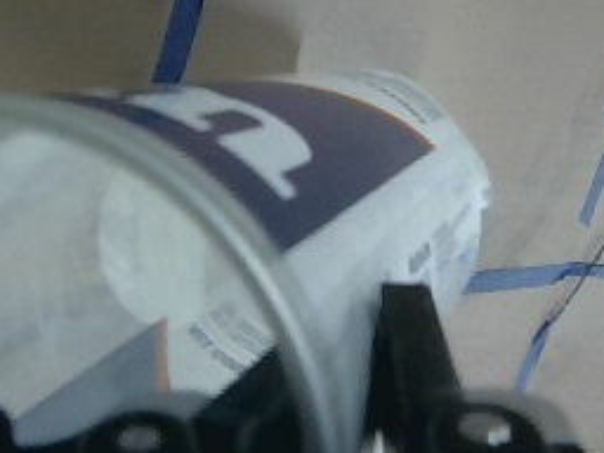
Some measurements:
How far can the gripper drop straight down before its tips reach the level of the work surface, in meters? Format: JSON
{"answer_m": 0.129}
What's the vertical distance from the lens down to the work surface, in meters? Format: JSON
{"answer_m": 0.217}
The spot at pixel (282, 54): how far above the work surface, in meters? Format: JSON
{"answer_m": 0.000}
